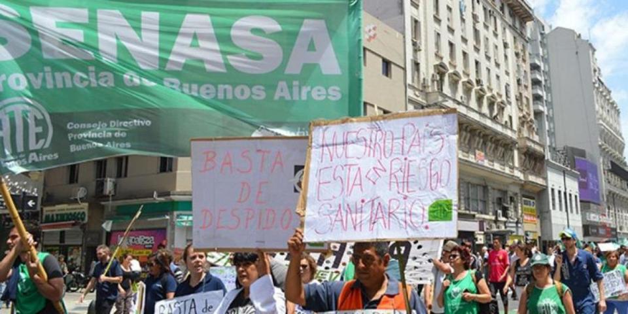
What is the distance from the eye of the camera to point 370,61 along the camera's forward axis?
31.2 m

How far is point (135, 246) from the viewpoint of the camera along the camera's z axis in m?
26.4

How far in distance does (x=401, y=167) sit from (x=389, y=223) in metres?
0.36

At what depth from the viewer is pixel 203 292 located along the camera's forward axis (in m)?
5.52

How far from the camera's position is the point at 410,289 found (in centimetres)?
359

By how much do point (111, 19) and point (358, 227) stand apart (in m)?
2.42

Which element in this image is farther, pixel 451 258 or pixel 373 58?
pixel 373 58

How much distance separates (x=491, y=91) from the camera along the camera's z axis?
4453 centimetres

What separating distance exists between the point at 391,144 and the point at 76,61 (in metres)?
2.33

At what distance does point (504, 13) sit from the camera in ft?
165

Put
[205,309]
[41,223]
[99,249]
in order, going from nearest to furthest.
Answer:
[205,309], [99,249], [41,223]

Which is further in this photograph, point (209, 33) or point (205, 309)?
point (205, 309)

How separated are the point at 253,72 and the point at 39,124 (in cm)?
153

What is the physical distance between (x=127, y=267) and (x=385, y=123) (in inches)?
369

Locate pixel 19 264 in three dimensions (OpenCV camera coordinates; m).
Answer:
(-2.73, 1.00, 5.57)

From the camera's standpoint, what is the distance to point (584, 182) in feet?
217

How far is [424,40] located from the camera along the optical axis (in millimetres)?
36375

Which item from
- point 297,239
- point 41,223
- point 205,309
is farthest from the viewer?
point 41,223

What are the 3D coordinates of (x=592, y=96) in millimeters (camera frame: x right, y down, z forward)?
(35356, -7686, 76125)

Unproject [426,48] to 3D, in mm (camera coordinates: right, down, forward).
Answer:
(6861, -6582, 36438)

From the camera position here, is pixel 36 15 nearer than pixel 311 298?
No

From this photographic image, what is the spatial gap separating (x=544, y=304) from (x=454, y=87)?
34531mm

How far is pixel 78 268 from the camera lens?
2778 centimetres
